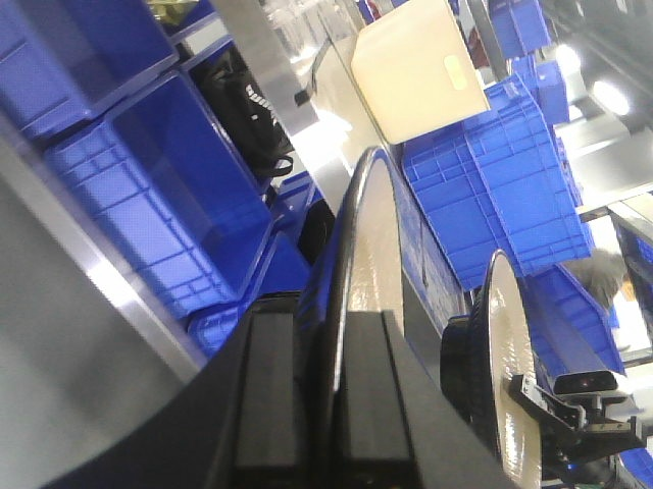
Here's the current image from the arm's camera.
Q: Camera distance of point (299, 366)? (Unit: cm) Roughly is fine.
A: 9 centimeters
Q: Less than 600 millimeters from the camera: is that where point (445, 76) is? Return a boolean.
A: false
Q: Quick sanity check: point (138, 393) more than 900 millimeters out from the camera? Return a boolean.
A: true
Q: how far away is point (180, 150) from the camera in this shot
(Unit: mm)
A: 1181 millimeters
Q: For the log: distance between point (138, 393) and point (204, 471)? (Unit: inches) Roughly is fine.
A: 57 inches
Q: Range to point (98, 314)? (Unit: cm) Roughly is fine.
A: 133 centimeters
